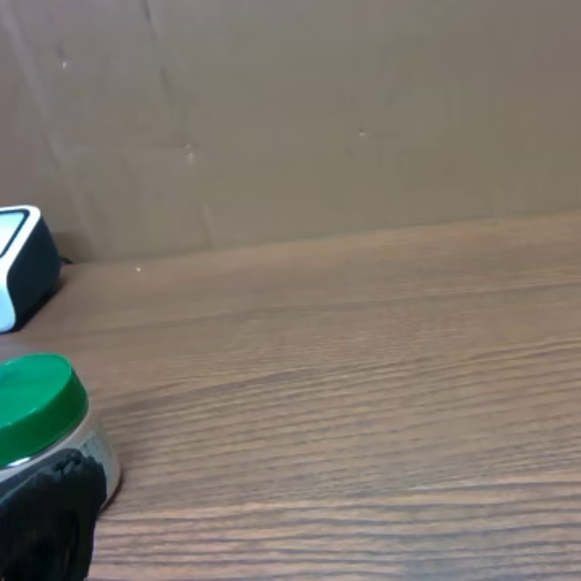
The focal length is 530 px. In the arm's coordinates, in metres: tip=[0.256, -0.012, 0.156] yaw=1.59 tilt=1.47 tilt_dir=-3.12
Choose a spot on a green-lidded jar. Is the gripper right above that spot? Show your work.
Green-lidded jar: at (15, 417)
Where the gripper would land: below the picture
Offset right in the picture ≈ -0.186 m
Offset up in the picture ≈ 0.126 m
Picture right, in the arm's axes = (cos(yaw), sin(yaw)) = (cos(1.59), sin(1.59)) = (-0.019, 1.000)
Picture up, in the arm's axes = (-sin(yaw), cos(yaw)) = (-1.000, -0.019)
Move = offset right × picture right + offset up × picture up = -0.186 × (-0.019, 1.000) + 0.126 × (-1.000, -0.019) = (-0.122, -0.188) m
Target = tip + move = (0.256, -0.012) + (-0.122, -0.188) = (0.134, -0.200) m
Length of the move = √((-0.122)² + (-0.188)²) = 0.224 m
Lined up (within 0.02 m)? 0.224 ≥ 0.02, so no
